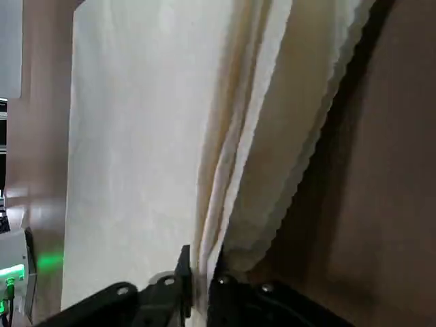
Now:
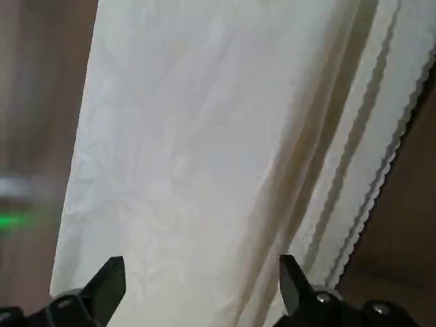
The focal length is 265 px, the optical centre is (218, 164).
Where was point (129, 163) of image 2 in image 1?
out of view
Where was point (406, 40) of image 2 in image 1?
out of view
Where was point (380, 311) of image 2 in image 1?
on the gripper
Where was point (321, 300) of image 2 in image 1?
on the gripper
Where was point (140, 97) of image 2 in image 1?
out of view
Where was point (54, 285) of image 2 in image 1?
out of view
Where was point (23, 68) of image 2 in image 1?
[65, 53]
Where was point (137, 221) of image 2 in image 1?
out of view
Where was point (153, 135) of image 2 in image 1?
out of view
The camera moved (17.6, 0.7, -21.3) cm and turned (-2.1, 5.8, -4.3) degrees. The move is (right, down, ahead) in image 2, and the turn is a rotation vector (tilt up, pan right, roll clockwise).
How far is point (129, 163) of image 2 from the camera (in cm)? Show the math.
In image 1: out of view, so can't triangulate
Depth ≈ 30.1 cm
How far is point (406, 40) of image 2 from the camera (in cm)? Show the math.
In image 1: out of view, so can't triangulate
Depth ≈ 13.2 cm
